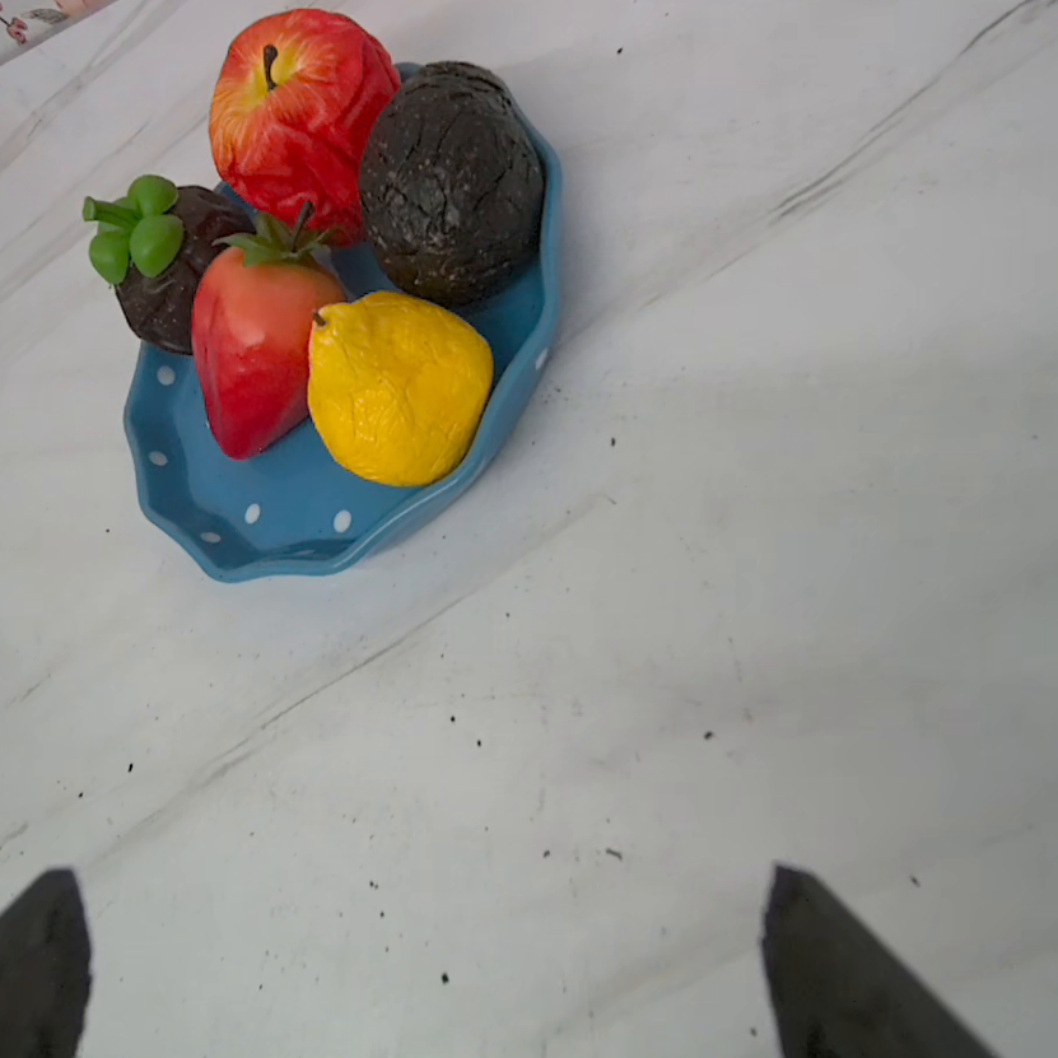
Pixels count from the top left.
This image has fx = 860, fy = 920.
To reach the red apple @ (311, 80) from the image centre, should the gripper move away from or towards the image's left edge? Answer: towards
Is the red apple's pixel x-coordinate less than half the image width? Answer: yes
